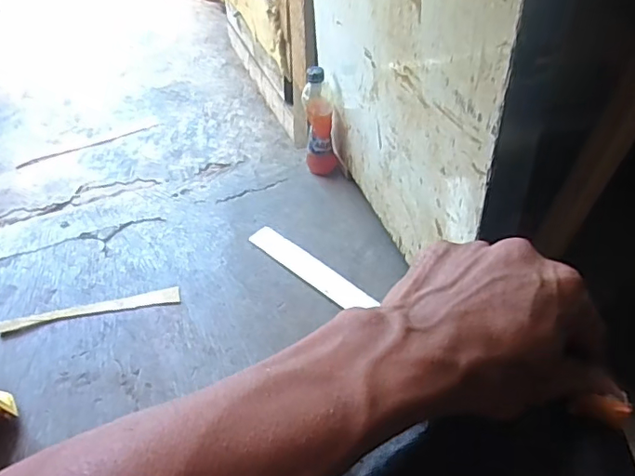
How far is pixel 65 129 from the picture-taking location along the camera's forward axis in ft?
4.620

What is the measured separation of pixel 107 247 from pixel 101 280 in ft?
0.244

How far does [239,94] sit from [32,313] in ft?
2.887

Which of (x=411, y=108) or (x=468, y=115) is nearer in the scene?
(x=468, y=115)

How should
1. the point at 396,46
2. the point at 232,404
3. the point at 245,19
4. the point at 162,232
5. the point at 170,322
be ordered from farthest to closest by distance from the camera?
the point at 245,19 > the point at 162,232 > the point at 170,322 > the point at 396,46 > the point at 232,404

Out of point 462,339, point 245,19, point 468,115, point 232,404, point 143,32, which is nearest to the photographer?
point 232,404

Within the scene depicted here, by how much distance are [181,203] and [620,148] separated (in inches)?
28.94

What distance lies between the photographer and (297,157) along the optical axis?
1.140 m

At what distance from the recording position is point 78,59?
5.578 ft

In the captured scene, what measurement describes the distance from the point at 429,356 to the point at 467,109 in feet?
1.343

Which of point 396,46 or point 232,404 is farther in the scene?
point 396,46

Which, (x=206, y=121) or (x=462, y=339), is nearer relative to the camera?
(x=462, y=339)

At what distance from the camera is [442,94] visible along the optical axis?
0.602m

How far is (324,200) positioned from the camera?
40.61 inches

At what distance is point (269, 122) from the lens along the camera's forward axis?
1419 mm

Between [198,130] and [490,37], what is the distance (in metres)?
1.040

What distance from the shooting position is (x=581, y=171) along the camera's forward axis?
67.7 cm

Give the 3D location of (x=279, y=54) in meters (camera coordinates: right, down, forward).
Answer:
(-0.088, -0.423, 1.228)

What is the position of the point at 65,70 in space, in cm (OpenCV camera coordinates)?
(-78.9, -52.6, 164.4)

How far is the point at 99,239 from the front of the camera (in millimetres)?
973

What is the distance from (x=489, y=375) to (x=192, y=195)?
89.6 centimetres

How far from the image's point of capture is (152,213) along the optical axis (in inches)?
40.00

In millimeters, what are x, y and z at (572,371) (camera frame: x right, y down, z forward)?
(123, 65, 263)
